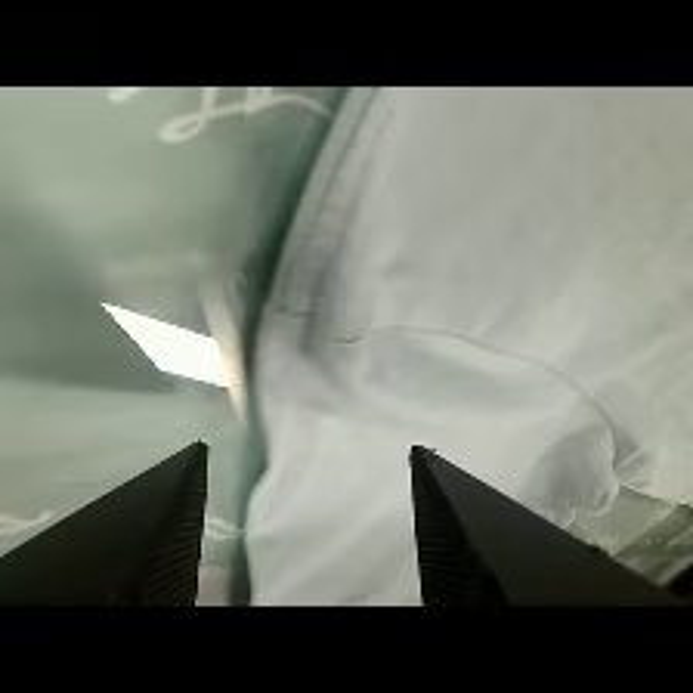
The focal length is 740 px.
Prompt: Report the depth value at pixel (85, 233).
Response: 5.3 inches

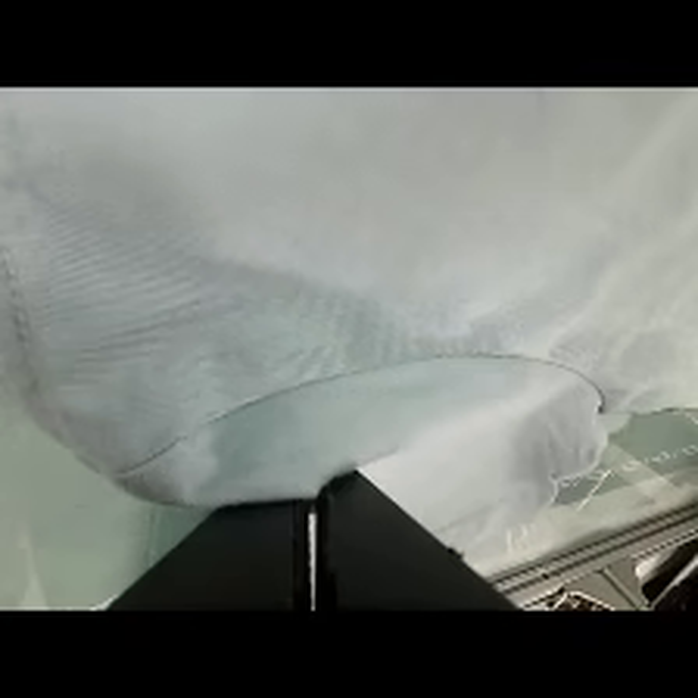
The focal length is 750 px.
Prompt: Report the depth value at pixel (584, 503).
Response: 15.0 inches

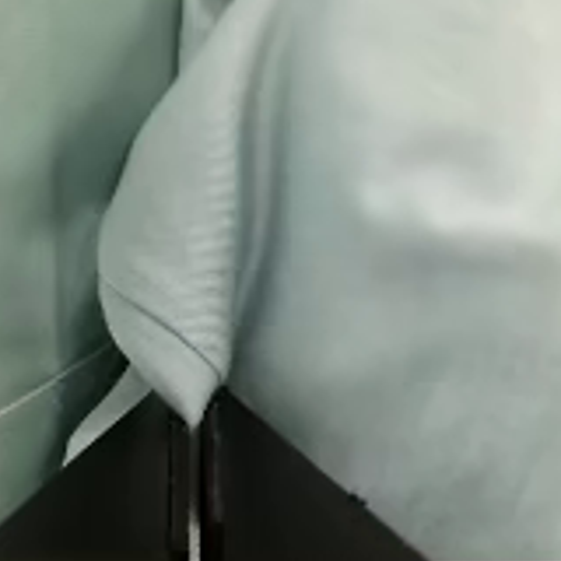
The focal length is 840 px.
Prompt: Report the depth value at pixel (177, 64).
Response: 7.1 inches

